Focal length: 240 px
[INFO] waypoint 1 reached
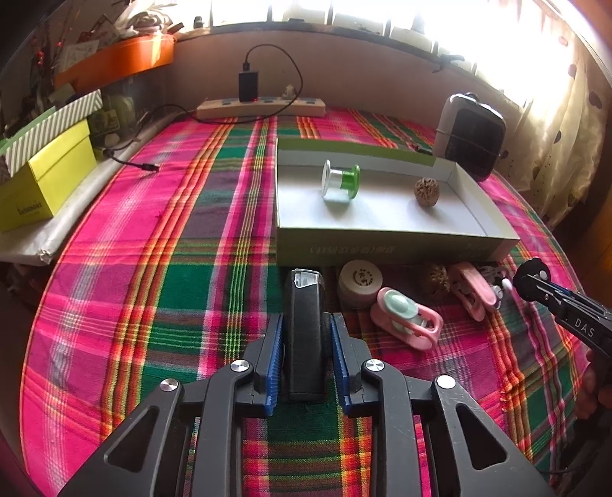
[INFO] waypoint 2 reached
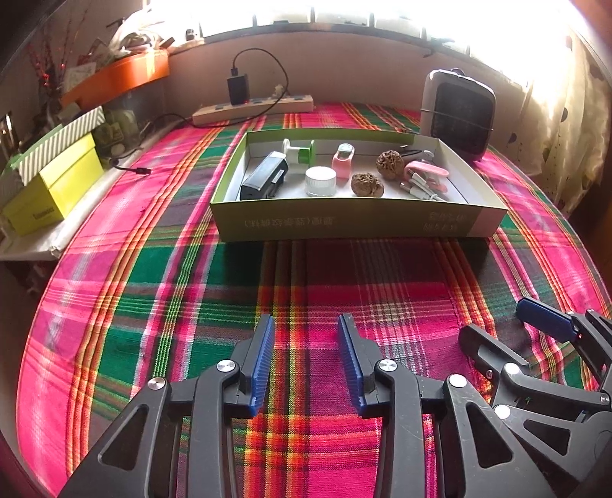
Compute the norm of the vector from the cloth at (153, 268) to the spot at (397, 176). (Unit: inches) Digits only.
9.3

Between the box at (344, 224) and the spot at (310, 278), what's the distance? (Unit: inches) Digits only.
1.7

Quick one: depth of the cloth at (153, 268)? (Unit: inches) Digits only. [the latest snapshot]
6.2

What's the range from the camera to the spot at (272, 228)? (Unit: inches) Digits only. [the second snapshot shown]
6.2

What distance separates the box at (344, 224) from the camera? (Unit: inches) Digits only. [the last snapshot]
6.2

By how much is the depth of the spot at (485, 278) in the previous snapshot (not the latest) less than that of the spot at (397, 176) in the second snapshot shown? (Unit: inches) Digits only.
1.9

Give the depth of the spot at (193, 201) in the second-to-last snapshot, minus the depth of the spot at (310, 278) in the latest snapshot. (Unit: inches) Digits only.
2.1

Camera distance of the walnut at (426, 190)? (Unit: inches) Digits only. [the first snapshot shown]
8.5

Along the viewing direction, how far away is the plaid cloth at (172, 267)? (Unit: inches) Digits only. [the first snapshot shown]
6.0

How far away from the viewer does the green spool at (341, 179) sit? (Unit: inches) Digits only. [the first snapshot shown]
7.9

